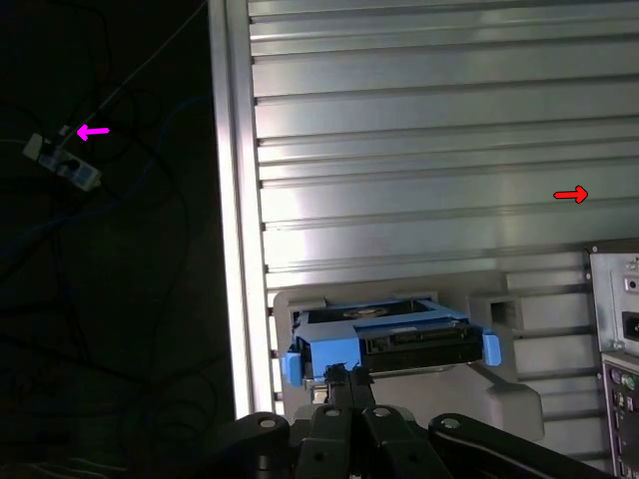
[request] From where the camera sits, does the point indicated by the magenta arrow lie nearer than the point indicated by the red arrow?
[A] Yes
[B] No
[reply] B
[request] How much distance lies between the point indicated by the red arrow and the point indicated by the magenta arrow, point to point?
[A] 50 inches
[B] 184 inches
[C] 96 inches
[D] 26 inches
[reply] A
